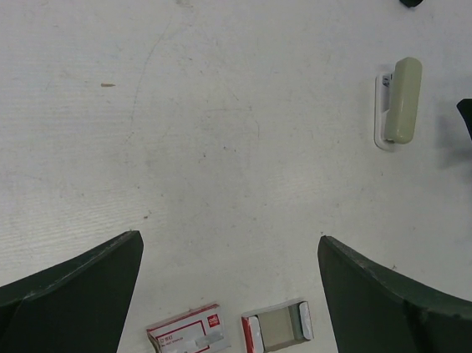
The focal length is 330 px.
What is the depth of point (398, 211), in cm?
40.8
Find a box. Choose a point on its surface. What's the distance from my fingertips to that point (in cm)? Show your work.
Where the fingertips would meet: at (228, 241), depth ≈ 14.9 cm
Box: at (185, 338), depth ≈ 28.9 cm
Forward = object depth - fingertip depth = 28.9 - 14.9 = 14.0 cm
Right of the fingertips ≈ -4.3 cm
Down from the fingertips ≈ 10.2 cm
Total distance = √(forward² + right² + down²) = √(14.0² + (-4.3)² + 10.2²) = 17.8 cm
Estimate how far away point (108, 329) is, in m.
0.114
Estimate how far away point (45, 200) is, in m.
0.278
